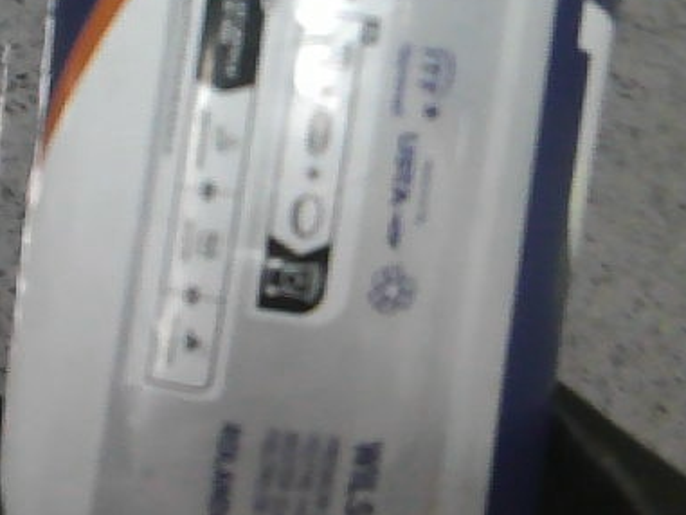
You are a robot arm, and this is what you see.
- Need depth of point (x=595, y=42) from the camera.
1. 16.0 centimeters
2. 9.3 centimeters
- 2
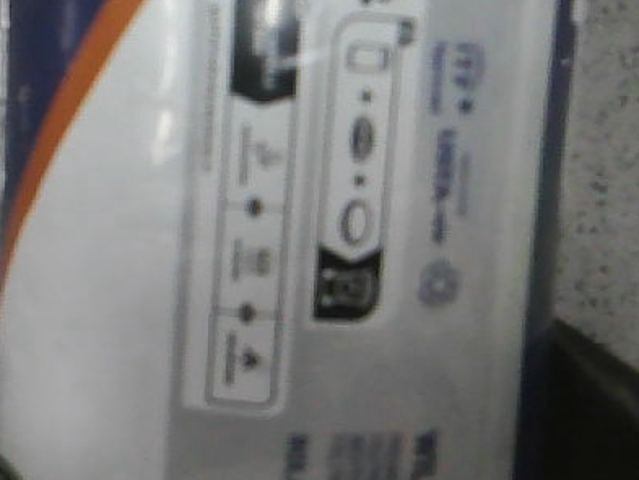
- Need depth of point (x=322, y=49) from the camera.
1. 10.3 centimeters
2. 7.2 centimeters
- 2
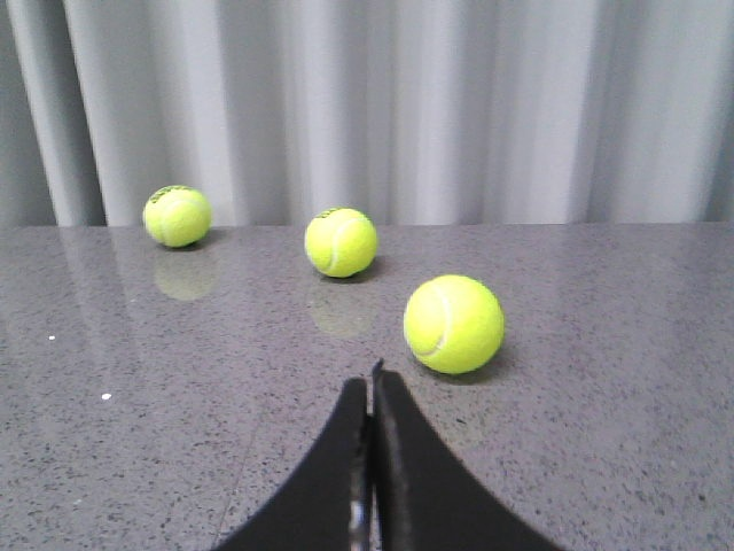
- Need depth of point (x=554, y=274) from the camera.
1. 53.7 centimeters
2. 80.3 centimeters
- 1
